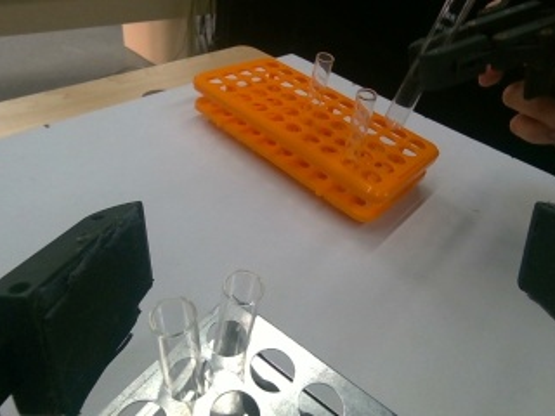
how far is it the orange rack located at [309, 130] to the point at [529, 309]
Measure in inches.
9.4 inches
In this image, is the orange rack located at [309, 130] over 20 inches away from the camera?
no
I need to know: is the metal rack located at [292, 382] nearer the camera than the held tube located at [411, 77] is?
yes
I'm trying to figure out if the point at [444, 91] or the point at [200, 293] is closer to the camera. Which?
the point at [200, 293]
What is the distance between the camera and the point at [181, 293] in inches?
10.3 inches
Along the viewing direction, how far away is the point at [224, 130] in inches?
16.6 inches
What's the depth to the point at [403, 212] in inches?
14.2 inches
